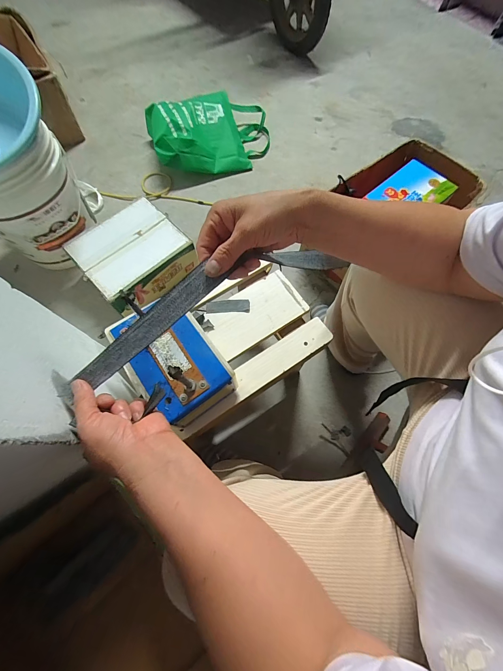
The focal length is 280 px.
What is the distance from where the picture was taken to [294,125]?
111.6 centimetres

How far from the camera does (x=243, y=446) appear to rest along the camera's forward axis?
73.1 centimetres

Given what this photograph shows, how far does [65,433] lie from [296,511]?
0.852 ft

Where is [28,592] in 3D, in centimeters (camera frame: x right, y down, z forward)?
(-29.2, 33.6, 37.0)

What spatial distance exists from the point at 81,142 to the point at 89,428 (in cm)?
132.4

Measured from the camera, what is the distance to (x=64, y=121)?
3.430ft

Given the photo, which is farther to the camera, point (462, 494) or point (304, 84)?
point (304, 84)

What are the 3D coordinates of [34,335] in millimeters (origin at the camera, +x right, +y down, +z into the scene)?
(-269, 0, 349)

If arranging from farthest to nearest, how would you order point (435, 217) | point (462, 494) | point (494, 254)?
point (435, 217), point (494, 254), point (462, 494)

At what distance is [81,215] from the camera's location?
85.5 centimetres

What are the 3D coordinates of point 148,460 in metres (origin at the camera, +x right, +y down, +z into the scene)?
(-0.094, 0.114, 0.256)

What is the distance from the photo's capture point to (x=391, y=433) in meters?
0.771

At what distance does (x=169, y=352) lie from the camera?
42.4 cm

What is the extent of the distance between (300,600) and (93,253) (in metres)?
0.888

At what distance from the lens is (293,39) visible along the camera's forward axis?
1.265m

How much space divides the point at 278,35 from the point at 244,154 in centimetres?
81.5

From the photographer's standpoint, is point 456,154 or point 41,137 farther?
point 456,154

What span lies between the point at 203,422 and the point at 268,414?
0.999 ft

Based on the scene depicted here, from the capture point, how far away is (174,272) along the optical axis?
0.859m

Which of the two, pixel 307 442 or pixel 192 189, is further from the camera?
pixel 192 189

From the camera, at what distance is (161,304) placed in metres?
0.305

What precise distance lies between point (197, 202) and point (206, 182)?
10.6cm

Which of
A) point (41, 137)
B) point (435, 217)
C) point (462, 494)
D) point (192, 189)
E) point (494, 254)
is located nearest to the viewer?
point (462, 494)
